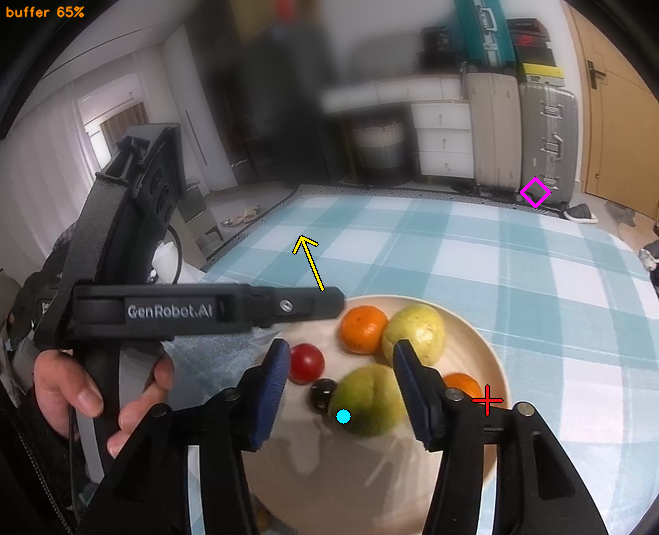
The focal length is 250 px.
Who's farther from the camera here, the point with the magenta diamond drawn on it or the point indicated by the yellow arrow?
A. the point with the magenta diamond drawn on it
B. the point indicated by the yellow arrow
A
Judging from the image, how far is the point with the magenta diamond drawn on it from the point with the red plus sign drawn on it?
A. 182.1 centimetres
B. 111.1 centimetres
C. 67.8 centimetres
A
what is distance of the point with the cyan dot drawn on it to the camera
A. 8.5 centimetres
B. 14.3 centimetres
B
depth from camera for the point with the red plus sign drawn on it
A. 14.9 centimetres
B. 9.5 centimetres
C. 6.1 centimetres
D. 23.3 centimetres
A
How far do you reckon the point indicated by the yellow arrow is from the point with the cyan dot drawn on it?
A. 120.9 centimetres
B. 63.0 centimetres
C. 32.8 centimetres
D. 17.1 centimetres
C
